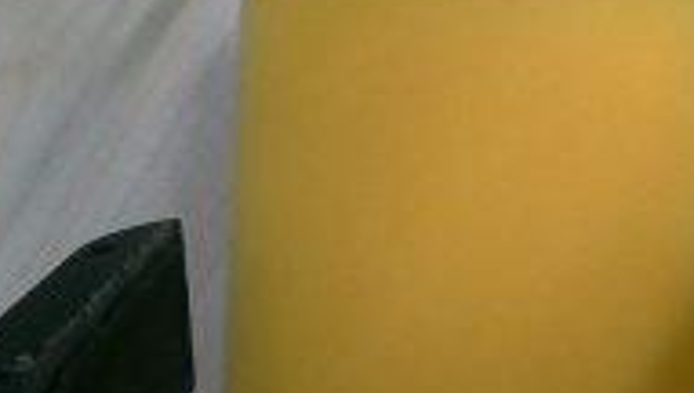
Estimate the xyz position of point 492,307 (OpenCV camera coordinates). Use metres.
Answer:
(0.019, 0.014, 0.098)

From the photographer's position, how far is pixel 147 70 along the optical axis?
143 mm

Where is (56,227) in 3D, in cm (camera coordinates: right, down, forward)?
(-4.9, 0.5, 13.9)

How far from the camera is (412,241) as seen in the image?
0.332 ft

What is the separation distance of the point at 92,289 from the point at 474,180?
0.159ft

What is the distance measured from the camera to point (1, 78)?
0.145 m

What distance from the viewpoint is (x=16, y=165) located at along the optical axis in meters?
0.141

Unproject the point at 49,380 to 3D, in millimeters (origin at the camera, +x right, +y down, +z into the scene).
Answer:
(-24, 15, 68)

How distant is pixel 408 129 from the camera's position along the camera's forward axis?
0.105 m

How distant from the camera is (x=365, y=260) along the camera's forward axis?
0.101 m

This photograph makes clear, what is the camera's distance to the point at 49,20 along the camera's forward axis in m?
0.146

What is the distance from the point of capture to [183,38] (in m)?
0.144

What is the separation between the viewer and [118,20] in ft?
0.478
